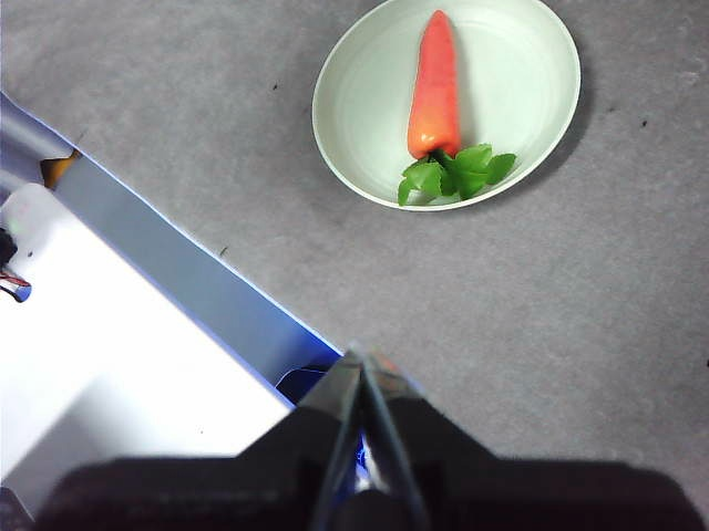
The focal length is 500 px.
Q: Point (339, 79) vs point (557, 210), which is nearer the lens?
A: Point (557, 210) is nearer.
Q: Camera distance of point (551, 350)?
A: Depth: 32.2 cm.
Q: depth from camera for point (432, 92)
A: The camera is 36.3 cm from point (432, 92).
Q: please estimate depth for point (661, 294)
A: About 31.4 cm.
